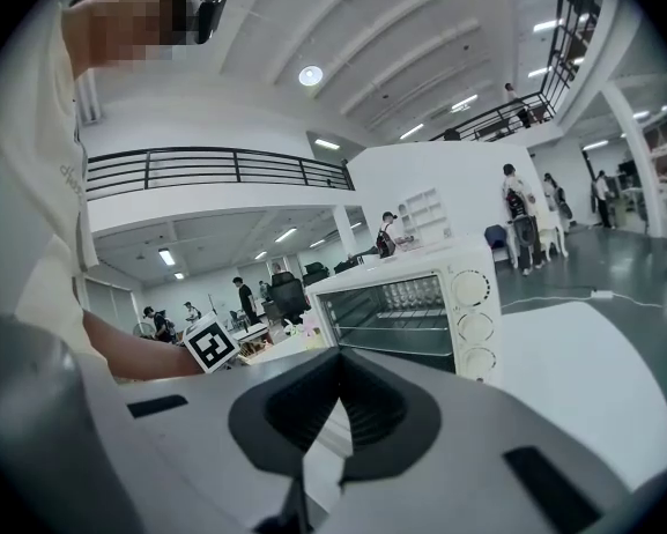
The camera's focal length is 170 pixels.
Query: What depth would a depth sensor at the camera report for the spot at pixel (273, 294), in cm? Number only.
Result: 236
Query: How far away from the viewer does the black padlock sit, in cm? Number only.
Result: No black padlock in this image
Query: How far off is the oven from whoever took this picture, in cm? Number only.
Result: 53
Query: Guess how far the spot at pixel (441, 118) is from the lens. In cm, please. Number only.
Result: 514
